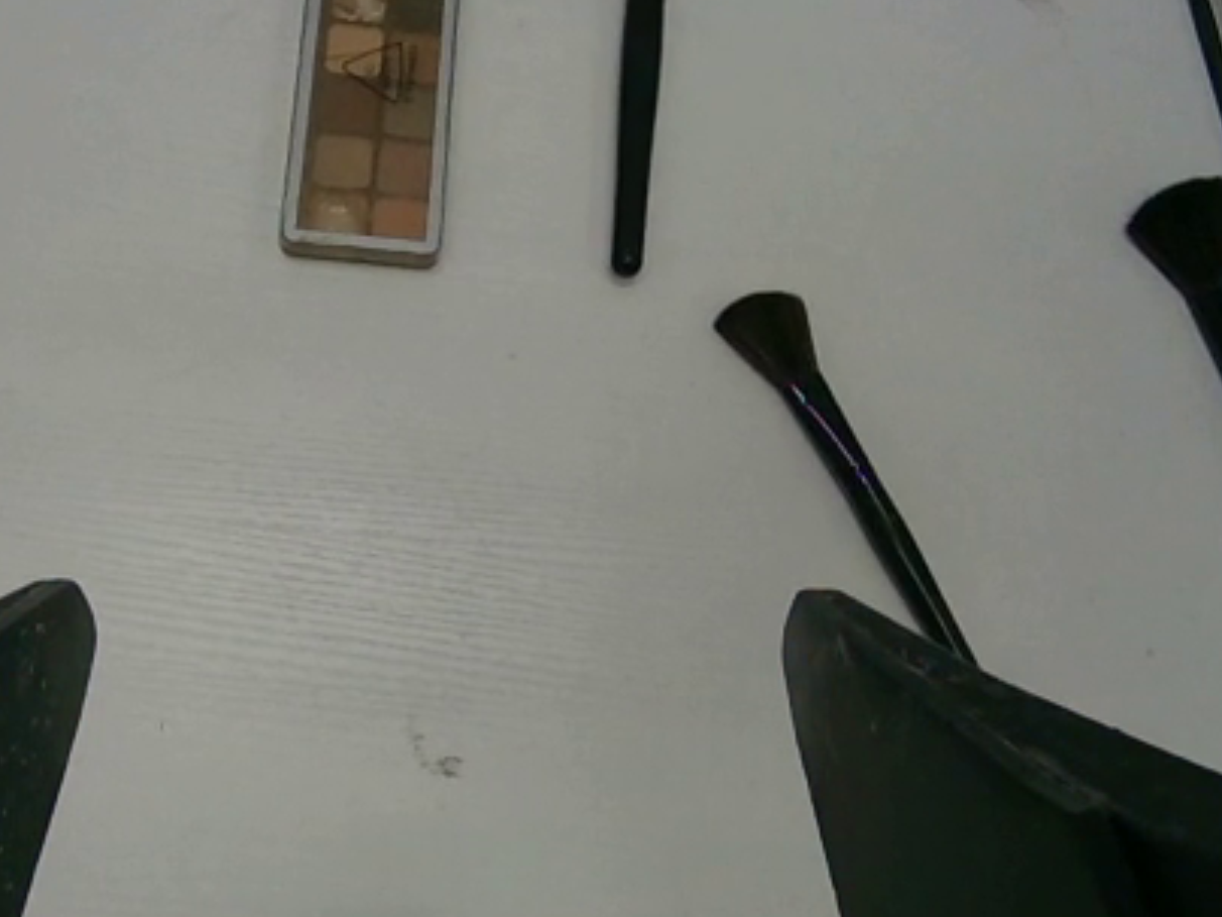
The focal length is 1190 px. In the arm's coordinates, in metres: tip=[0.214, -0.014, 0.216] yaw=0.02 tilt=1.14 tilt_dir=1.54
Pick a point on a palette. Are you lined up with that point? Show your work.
Palette: pixel (370, 122)
Spot straight below the gripper: (376, 705)
Offset right in the image ≈ -0.007 m
Offset up in the image ≈ 0.187 m
Image right, in the arm's axes = (cos(yaw), sin(yaw)) = (cos(0.02), sin(0.02)) = (1.000, 0.020)
Image up, in the arm's axes = (-sin(yaw), cos(yaw)) = (-0.020, 1.000)
Move = offset right * image right + offset up * image up = -0.007 * (1.000, 0.020) + 0.187 * (-0.020, 1.000) = (-0.011, 0.187) m
Target = tip + move = (0.214, -0.014) + (-0.011, 0.187) = (0.203, 0.173) m
Length of the move = sqrt((-0.011)^2 + 0.187^2) = 0.187 m
Lined up (within 0.02 m)? 0.187 >= 0.02, so no
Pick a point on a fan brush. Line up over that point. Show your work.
Fan brush: pixel (645, 1)
Spot straight below the gripper: (376, 705)
Offset right in the image ≈ 0.086 m
Offset up in the image ≈ 0.238 m
Image right, in the arm's axes = (cos(yaw), sin(yaw)) = (cos(0.02), sin(0.02)) = (1.000, 0.020)
Image up, in the arm's axes = (-sin(yaw), cos(yaw)) = (-0.020, 1.000)
Move = offset right * image right + offset up * image up = 0.086 * (1.000, 0.020) + 0.238 * (-0.020, 1.000) = (0.081, 0.240) m
Target = tip + move = (0.214, -0.014) + (0.081, 0.240) = (0.295, 0.226) m
Length of the move = sqrt(0.081^2 + 0.240^2) = 0.253 m
Lined up to begin with (within 0.02 m)? 0.253 >= 0.02, so no
